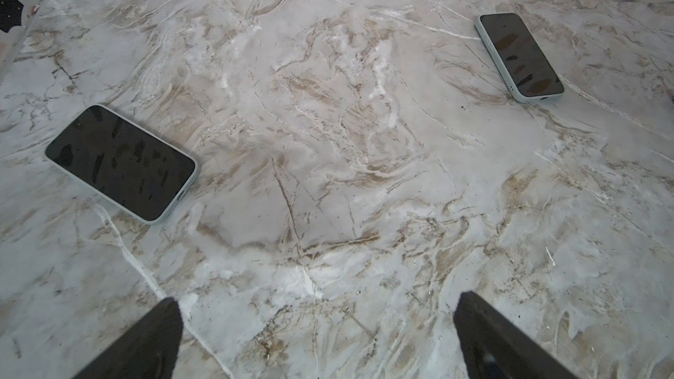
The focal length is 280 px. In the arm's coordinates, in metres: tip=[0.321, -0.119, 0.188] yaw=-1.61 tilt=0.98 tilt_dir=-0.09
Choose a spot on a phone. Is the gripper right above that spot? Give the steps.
Phone: pixel (126, 163)
Where the gripper would land: (299, 321)
Offset right in the image ≈ -0.184 m
Offset up in the image ≈ 0.135 m
Image right, in the arm's axes = (cos(yaw), sin(yaw)) = (cos(-1.61), sin(-1.61)) = (-0.039, -0.999)
Image up, in the arm's axes = (-sin(yaw), cos(yaw)) = (0.999, -0.039)
Move = offset right * image right + offset up * image up = -0.184 * (-0.039, -0.999) + 0.135 * (0.999, -0.039) = (0.142, 0.179) m
Goal = tip + move = (0.321, -0.119) + (0.142, 0.179) = (0.463, 0.060) m
Length of the move = sqrt(0.142^2 + 0.179^2) = 0.228 m
Lined up (within 0.02 m)? 0.228 >= 0.02, so no
